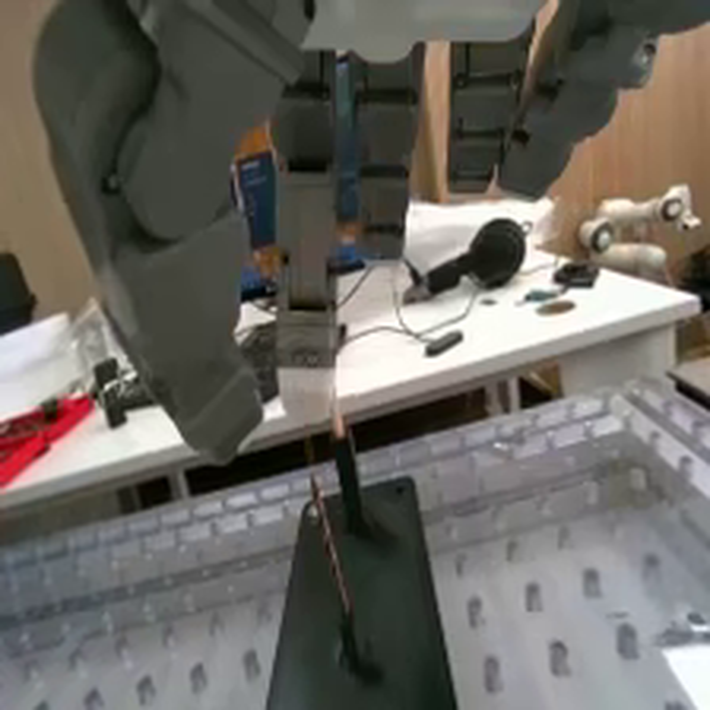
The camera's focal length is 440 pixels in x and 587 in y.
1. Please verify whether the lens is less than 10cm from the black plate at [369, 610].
No.
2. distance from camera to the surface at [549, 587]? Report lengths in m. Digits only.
0.18
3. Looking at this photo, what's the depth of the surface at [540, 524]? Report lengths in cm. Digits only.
22
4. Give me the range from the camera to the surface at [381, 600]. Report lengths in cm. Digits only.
19
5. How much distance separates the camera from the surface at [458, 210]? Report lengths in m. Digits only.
1.00
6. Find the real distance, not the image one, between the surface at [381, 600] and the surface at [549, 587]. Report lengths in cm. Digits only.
7
